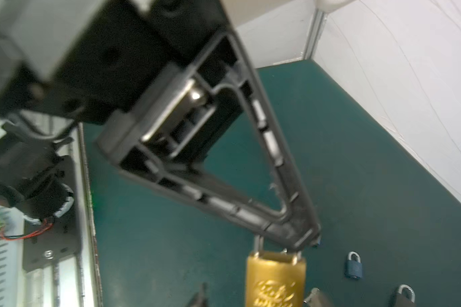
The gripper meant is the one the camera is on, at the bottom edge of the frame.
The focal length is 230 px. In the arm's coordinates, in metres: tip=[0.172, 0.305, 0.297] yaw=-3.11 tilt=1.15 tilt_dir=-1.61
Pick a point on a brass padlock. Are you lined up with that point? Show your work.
Brass padlock: pixel (275, 275)
Where the gripper would land if it went straight down: (256, 304)
Gap right in the image ~ 0.006 m
Gap up in the image ~ 0.009 m
Image right, in the arm's axes = (cos(yaw), sin(yaw)) = (cos(-3.11), sin(-3.11)) = (-1.000, -0.032)
Image up, in the arm's axes = (-sin(yaw), cos(yaw)) = (0.032, -1.000)
Move = gap right * image right + gap up * image up = 0.006 * (-1.000, -0.032) + 0.009 * (0.032, -1.000) = (-0.006, -0.009) m
Target = tip + move = (0.172, 0.305) + (-0.006, -0.009) = (0.166, 0.296) m
Length of the move = sqrt((-0.006)**2 + (-0.009)**2) = 0.011 m
Lined up (within 0.02 m)? 0.011 < 0.02, so yes
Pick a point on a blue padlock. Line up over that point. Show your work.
Blue padlock: pixel (353, 264)
Where the gripper would land if it went straight down: (256, 304)
Gap right in the image ~ 0.212 m
Gap up in the image ~ 0.114 m
Image right, in the arm's axes = (cos(yaw), sin(yaw)) = (cos(-3.11), sin(-3.11)) = (-1.000, -0.032)
Image up, in the arm's axes = (-sin(yaw), cos(yaw)) = (0.032, -1.000)
Move = gap right * image right + gap up * image up = 0.212 * (-1.000, -0.032) + 0.114 * (0.032, -1.000) = (-0.208, -0.121) m
Target = tip + move = (0.172, 0.305) + (-0.208, -0.121) = (-0.036, 0.184) m
Length of the move = sqrt((-0.208)**2 + (-0.121)**2) = 0.241 m
Lined up to begin with (within 0.02 m)? 0.241 >= 0.02, so no
